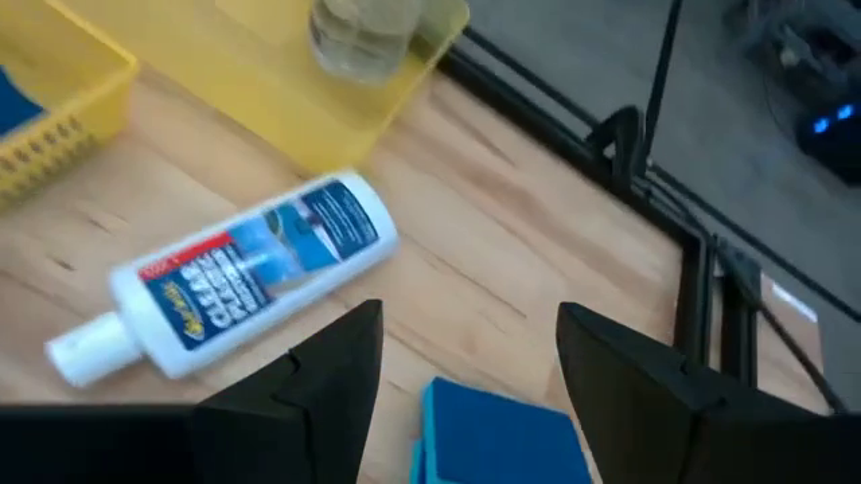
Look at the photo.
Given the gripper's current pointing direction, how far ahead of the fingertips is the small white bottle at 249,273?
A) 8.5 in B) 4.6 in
B)
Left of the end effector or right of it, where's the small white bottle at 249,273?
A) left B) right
A)
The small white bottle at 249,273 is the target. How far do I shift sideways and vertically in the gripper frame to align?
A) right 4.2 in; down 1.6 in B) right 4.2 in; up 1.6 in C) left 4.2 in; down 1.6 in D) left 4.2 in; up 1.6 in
C)
